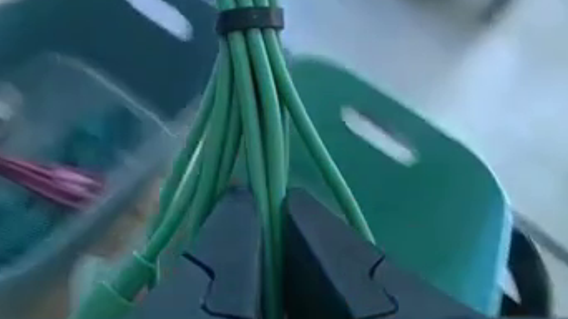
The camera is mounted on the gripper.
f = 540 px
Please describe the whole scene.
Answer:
Green cables gathered by a dark band run down the middle of the view to a pair of dark gripper jaws. Behind them, a green plastic container with a slot-shaped handle hole is on the right, and a blue-grey bin with something pinkish-purple in or near it is on the left. The background at the upper right is pale and out of focus.
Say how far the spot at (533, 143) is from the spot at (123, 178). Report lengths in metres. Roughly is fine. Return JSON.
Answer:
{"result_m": 2.5}
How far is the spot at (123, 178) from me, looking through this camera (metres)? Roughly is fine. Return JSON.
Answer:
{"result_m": 0.3}
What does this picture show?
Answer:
A bundle of green cables held by a dark strap hangs between two dark gripper jaws, with plastic bins behind it.
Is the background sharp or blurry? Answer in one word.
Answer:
Blurry
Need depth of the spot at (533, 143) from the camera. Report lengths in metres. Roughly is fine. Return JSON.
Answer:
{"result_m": 2.5}
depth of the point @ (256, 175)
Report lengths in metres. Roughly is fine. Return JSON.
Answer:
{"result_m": 0.1}
